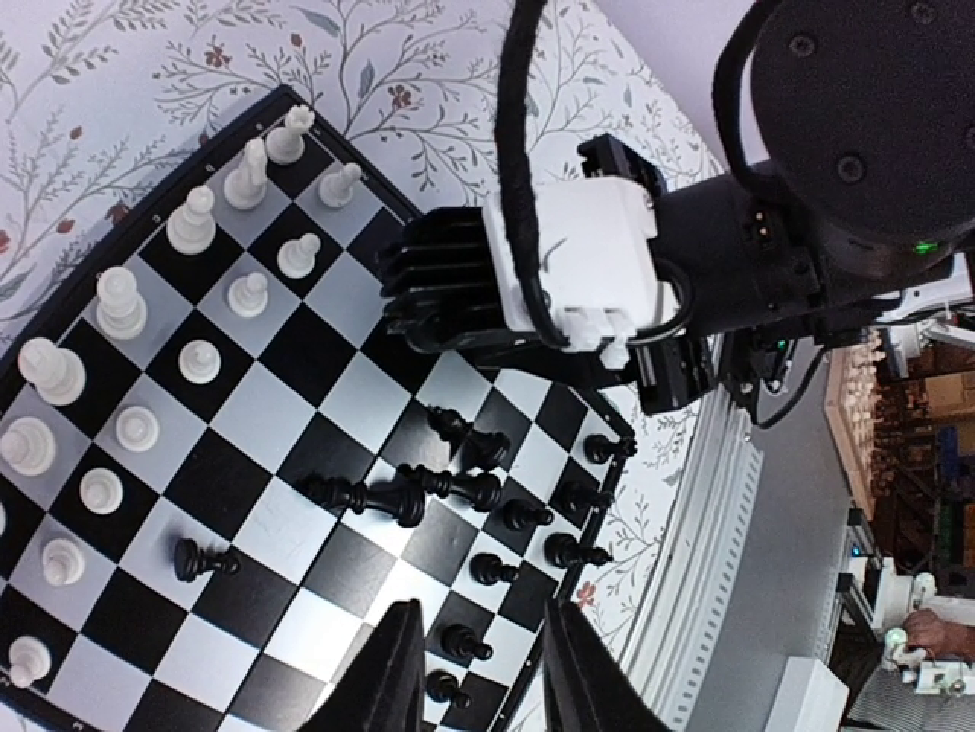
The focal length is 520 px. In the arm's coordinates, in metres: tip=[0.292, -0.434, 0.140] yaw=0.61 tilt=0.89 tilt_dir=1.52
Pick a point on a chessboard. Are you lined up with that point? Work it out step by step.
Chessboard: pixel (320, 395)
Going straight down, the gripper lands at: (303, 544)
Gap right in the picture ≈ 0.005 m
Gap up in the picture ≈ 0.058 m
Picture right, in the arm's axes = (cos(yaw), sin(yaw)) = (cos(0.61), sin(0.61)) = (0.820, 0.573)
Picture up, in the arm's axes = (-sin(yaw), cos(yaw)) = (-0.573, 0.820)
Move = gap right × picture right + gap up × picture up = 0.005 × (0.820, 0.573) + 0.058 × (-0.573, 0.820) = (-0.029, 0.050) m
New position = tip + move = (0.292, -0.434) + (-0.029, 0.050) = (0.263, -0.384) m
Length of the move = √((-0.029)² + 0.050²) = 0.058 m
Lined up (within 0.02 m)? 0.058 ≥ 0.02, so no
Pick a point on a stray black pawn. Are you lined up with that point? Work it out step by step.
Stray black pawn: pixel (191, 563)
Going straight down, the gripper lands at: (303, 544)
Gap right in the picture ≈ -0.046 m
Gap up in the picture ≈ -0.005 m
Picture right, in the arm's axes = (cos(yaw), sin(yaw)) = (cos(0.61), sin(0.61)) = (0.820, 0.573)
Picture up, in the arm's axes = (-sin(yaw), cos(yaw)) = (-0.573, 0.820)
Move = gap right × picture right + gap up × picture up = -0.046 × (0.820, 0.573) + (-0.005) × (-0.573, 0.820) = (-0.035, -0.030) m
New position = tip + move = (0.292, -0.434) + (-0.035, -0.030) = (0.257, -0.464) m
Length of the move = √((-0.035)² + (-0.030)²) = 0.046 m
Lined up (within 0.02 m)? 0.046 ≥ 0.02, so no
